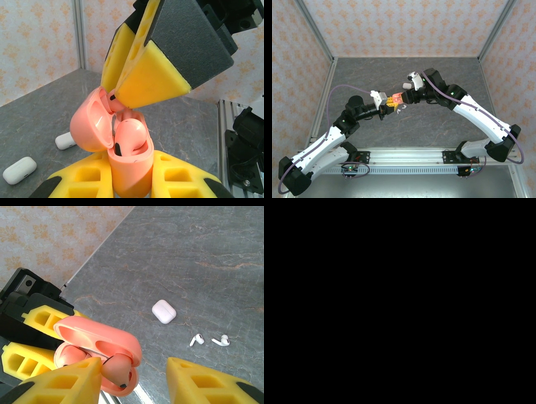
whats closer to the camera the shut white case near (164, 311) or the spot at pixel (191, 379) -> the spot at pixel (191, 379)
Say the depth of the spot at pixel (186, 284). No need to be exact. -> around 414 millimetres
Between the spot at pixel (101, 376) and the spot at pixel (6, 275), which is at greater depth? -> the spot at pixel (6, 275)
